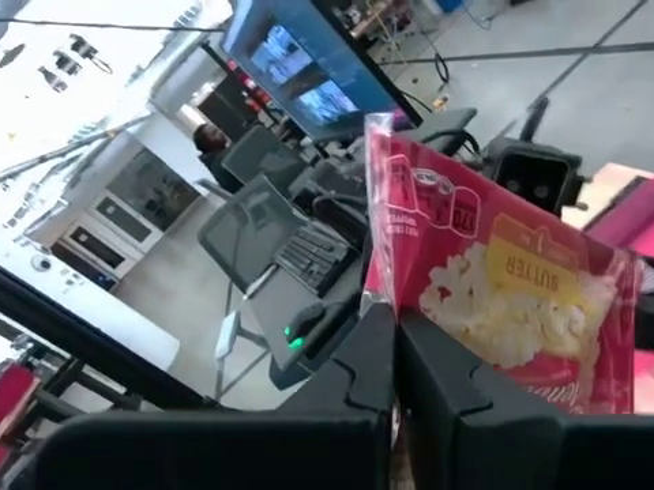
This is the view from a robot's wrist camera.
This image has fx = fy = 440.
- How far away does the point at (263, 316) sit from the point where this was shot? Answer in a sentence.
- The camera sees the point at (263, 316) at a depth of 135.0 cm.
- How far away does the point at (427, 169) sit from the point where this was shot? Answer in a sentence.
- The camera sees the point at (427, 169) at a depth of 11.4 cm.
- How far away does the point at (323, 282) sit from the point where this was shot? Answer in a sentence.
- The camera sees the point at (323, 282) at a depth of 116.3 cm.
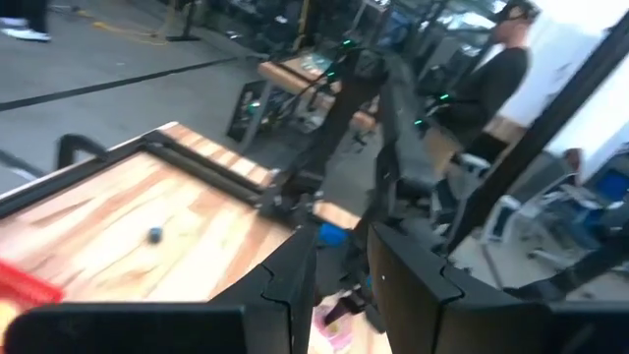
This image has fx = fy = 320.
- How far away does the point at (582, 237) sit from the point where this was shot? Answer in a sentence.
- The camera sees the point at (582, 237) at a depth of 333.9 cm.
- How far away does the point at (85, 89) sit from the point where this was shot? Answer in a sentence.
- The camera sees the point at (85, 89) at a depth of 250.5 cm.
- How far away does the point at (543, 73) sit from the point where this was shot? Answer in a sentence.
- The camera sees the point at (543, 73) at a depth of 416.6 cm.
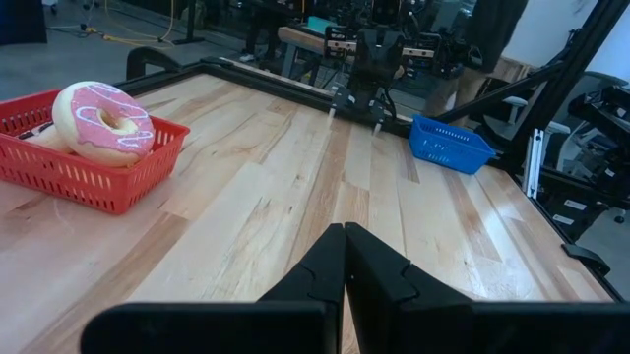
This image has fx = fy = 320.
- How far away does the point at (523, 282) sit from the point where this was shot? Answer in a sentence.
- The camera sees the point at (523, 282) at a depth of 37.4 cm.
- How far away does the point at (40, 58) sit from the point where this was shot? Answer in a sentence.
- The camera sees the point at (40, 58) at a depth of 272.9 cm.
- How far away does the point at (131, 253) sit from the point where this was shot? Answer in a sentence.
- The camera sees the point at (131, 253) at a depth of 26.0 cm.
